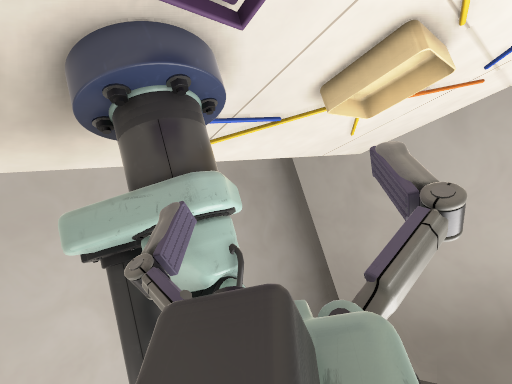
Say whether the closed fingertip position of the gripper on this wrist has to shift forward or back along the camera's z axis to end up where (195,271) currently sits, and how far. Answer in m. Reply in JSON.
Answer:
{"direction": "forward", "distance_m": 0.113}

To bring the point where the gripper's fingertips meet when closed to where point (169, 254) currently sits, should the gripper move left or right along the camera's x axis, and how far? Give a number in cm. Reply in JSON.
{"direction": "left", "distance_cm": 4.6}

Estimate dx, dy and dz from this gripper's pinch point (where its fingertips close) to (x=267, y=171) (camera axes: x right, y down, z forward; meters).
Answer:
(0.126, -0.238, 2.927)

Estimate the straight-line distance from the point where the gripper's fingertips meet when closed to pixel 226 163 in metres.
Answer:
2.62

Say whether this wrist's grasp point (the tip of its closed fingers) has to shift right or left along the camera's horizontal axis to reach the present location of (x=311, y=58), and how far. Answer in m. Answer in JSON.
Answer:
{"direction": "right", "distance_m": 0.072}

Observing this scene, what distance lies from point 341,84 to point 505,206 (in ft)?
6.01

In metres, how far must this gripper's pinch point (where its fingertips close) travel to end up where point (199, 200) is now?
0.12

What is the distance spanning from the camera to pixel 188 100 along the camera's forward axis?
0.28 meters

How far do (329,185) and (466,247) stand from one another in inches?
44.14

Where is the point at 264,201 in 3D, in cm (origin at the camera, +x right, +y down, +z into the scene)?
(9.4, 10.5, 288.3)

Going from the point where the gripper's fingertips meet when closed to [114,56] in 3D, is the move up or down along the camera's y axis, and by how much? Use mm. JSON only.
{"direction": "up", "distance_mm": 117}

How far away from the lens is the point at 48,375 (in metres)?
1.47

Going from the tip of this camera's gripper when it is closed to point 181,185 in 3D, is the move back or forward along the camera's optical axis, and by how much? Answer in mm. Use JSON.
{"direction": "forward", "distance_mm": 106}

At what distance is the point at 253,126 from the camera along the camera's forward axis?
21.87 inches

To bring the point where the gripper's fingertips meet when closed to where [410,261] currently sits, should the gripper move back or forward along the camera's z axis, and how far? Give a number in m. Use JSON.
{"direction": "back", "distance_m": 0.060}

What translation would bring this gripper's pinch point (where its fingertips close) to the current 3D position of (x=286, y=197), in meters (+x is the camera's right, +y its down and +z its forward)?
(0.357, 0.069, 2.993)

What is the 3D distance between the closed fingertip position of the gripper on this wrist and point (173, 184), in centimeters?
13.6

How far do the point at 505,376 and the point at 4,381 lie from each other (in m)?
2.98

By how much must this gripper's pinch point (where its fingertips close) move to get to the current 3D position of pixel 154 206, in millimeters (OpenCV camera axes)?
(-101, 16, 106)

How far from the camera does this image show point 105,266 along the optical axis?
0.31 metres
